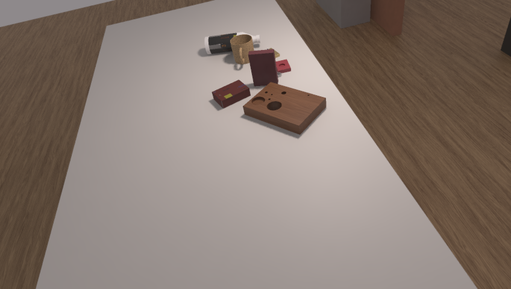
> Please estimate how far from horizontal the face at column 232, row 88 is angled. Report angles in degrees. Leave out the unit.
0
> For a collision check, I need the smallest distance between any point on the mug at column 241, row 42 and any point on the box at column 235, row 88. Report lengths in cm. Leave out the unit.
10.6
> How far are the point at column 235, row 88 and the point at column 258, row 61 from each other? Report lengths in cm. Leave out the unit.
11.1
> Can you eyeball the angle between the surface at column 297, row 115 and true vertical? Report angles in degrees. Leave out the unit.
90
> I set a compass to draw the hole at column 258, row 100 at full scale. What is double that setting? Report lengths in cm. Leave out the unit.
4.1
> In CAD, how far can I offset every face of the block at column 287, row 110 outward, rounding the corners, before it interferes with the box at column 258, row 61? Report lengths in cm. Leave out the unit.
2.9
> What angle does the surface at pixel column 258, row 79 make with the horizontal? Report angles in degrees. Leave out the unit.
90
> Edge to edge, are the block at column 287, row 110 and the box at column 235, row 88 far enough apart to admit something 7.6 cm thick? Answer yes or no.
no
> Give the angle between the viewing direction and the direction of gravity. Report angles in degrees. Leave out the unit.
49
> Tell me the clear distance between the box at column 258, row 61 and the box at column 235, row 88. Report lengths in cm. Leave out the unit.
3.5
